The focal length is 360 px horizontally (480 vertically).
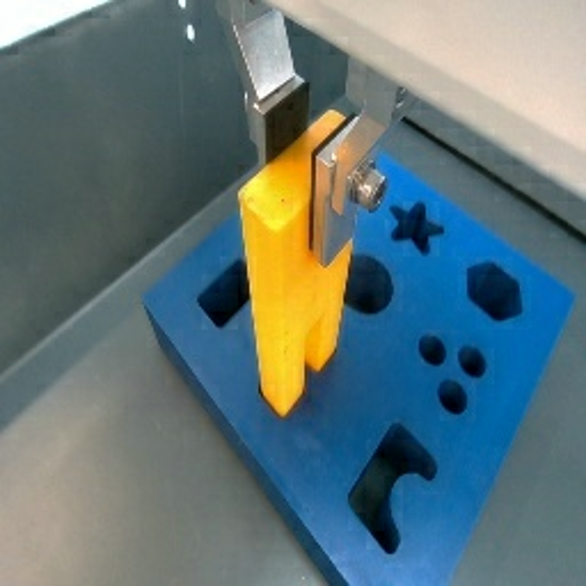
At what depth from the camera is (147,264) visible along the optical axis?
333 mm

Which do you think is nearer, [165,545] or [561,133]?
[561,133]

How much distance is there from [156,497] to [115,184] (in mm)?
190

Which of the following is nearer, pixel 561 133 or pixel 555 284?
pixel 561 133

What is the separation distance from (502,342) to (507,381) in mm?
23

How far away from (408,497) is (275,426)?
0.081 m

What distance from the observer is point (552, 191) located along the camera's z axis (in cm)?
36.0

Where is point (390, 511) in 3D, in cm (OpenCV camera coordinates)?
(5.7, 9.1, 19.6)

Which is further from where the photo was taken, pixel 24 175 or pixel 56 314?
pixel 56 314

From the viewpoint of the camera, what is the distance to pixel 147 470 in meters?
0.251

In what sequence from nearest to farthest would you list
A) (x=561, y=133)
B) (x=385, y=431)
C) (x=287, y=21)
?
(x=561, y=133) → (x=385, y=431) → (x=287, y=21)

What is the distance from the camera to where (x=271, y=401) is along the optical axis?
21.8 centimetres

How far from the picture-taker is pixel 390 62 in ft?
0.242

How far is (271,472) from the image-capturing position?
8.03 inches

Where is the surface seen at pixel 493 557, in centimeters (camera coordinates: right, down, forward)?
(13.4, 12.9, 23.0)

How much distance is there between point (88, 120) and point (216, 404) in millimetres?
191

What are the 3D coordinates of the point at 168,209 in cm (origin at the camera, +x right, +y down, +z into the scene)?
(-11.2, -6.0, 33.9)

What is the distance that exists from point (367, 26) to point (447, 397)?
211 mm

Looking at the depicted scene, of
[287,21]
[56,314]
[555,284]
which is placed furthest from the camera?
[287,21]

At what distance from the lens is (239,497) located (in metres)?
0.244

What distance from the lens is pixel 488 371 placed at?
23.4 cm

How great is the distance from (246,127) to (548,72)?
345 millimetres

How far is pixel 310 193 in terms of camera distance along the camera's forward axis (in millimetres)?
132
